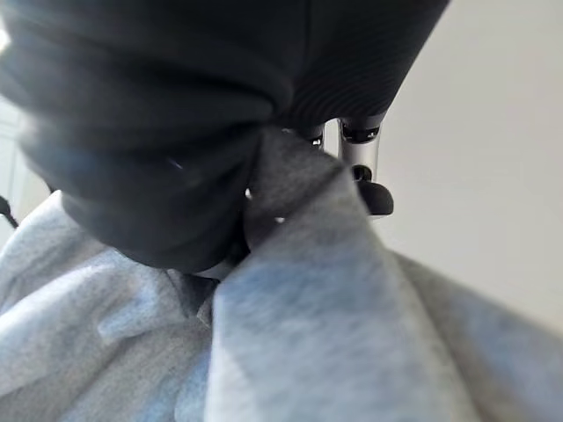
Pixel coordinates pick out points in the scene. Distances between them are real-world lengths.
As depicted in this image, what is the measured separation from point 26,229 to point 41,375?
0.041 m

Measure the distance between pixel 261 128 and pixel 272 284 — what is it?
0.041m

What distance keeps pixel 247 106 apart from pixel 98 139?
0.029 metres

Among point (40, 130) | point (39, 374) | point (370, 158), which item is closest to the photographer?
point (40, 130)

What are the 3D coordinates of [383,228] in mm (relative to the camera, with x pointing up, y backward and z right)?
(-7, -495, 205)

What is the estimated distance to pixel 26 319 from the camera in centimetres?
7.4

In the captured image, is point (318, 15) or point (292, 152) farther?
point (292, 152)

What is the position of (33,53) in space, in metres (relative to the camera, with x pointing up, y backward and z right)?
(0.026, -0.042, -0.036)

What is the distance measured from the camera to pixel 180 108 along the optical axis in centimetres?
5.0

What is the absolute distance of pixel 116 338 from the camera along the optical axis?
82mm

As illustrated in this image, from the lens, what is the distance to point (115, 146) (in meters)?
0.052

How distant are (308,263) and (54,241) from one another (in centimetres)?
7.3

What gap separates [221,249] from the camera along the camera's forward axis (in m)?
0.082

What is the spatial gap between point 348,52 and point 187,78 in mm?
39

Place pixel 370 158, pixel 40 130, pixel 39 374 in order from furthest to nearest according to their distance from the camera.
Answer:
1. pixel 370 158
2. pixel 39 374
3. pixel 40 130

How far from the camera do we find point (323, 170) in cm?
8.8

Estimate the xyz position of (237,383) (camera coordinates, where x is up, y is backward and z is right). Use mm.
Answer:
(-36, -63, -7)

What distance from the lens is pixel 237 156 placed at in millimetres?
64

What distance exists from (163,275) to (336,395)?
5.7 cm

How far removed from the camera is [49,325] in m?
0.075

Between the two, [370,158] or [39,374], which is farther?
[370,158]

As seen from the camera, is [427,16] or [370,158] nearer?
[427,16]

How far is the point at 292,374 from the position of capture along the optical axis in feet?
0.198
